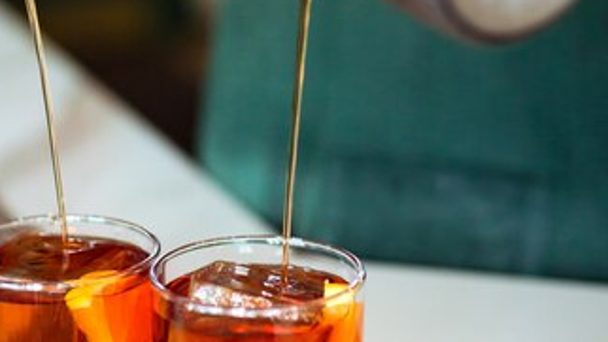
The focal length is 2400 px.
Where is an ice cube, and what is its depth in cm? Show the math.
Pixel: (253, 286)
Opposite edges: (189, 286), (321, 286)
Size in pixels = 321 - 189 = 132 px
Actual size: about 4.9 cm
Depth = focal length * actual size / size in pixels = 2400 * 4.9 / 132 = 89.1 cm
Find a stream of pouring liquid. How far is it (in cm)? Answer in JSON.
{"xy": [40, 55], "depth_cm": 92.9}
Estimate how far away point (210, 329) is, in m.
0.862
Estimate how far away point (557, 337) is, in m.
1.107
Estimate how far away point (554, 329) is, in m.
1.118
